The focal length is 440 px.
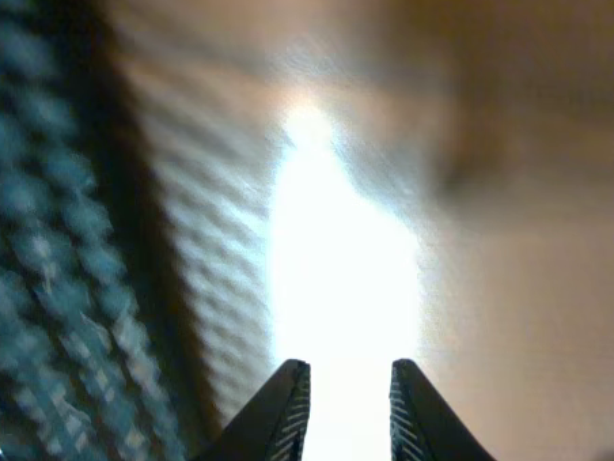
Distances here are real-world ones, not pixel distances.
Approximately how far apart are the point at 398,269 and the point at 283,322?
0.146ft

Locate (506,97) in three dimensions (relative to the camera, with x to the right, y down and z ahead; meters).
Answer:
(0.047, -0.032, 0.100)

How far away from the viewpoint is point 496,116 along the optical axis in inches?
4.05

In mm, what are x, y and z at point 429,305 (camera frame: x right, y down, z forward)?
(39, 23, 135)

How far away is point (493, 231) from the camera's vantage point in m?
0.118

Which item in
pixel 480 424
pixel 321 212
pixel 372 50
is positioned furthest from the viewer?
pixel 480 424

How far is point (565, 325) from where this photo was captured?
12.9 centimetres

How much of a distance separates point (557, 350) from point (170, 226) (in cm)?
12.8

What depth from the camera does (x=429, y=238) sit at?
0.404 feet

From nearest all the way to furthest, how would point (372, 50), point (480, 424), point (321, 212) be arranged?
point (372, 50), point (321, 212), point (480, 424)

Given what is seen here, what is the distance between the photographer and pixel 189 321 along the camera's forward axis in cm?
15.7

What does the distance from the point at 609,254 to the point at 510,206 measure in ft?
0.107

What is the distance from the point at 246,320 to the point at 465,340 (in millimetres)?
73

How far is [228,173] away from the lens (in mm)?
125

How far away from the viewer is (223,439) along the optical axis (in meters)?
0.060

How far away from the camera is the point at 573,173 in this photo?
10.6 cm

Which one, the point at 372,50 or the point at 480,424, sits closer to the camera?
the point at 372,50

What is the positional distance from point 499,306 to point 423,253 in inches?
1.20

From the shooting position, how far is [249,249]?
13.7 centimetres

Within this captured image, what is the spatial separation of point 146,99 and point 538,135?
10.0 cm

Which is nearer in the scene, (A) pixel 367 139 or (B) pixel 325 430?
(A) pixel 367 139

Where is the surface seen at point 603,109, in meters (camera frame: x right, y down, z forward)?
(0.070, -0.029, 0.097)

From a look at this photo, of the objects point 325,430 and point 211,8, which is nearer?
point 211,8
